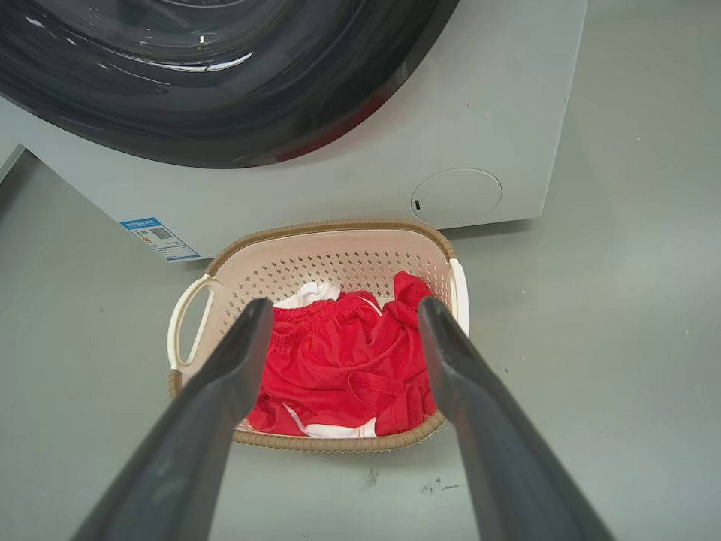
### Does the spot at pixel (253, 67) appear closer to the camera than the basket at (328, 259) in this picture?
Yes

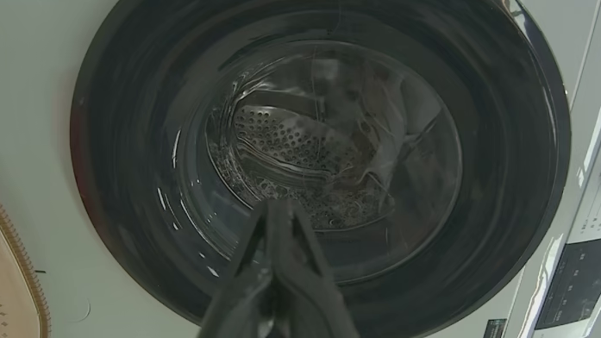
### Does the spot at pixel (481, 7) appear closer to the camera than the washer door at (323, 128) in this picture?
Yes

